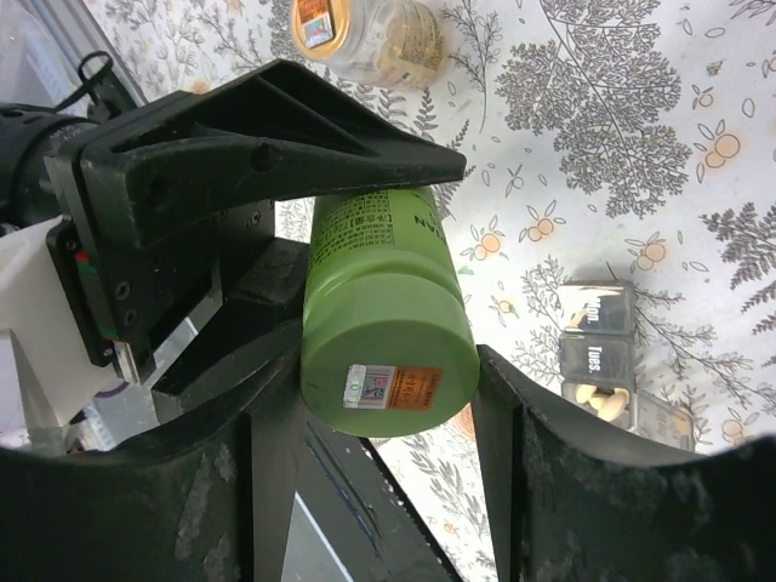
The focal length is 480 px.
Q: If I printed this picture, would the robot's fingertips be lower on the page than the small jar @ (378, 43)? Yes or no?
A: Yes.
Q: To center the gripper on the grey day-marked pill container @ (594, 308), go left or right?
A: From what I can see, right.
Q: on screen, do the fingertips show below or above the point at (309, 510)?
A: In the image, the fingertips are above the point at (309, 510).
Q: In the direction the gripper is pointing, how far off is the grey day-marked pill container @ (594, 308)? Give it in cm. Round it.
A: The grey day-marked pill container @ (594, 308): 8 cm.
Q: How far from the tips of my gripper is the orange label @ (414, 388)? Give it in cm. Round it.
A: Estimated at 2 cm.
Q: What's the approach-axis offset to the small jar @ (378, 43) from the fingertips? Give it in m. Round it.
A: About 0.17 m.
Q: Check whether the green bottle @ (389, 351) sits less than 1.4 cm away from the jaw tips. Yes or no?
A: no
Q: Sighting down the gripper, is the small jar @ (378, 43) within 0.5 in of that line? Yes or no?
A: no
